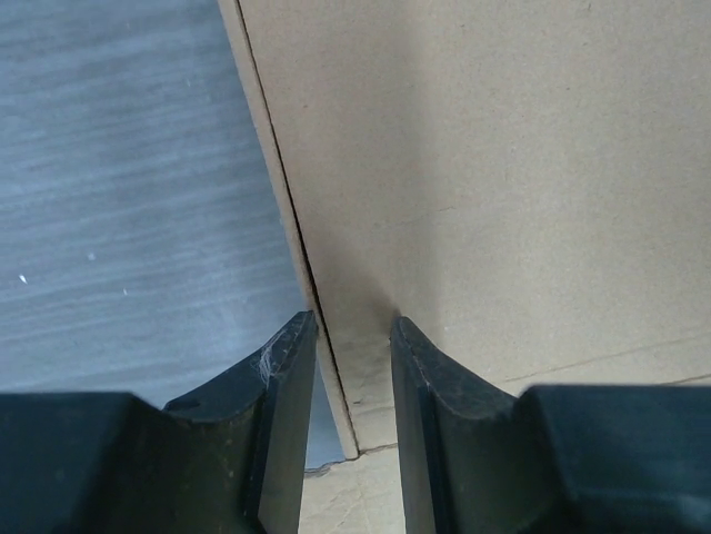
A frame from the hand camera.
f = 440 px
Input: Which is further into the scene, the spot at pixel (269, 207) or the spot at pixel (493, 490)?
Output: the spot at pixel (269, 207)
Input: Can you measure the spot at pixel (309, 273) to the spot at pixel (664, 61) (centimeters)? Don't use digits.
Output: seventeen centimetres
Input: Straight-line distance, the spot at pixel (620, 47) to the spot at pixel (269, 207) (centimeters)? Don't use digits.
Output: sixteen centimetres
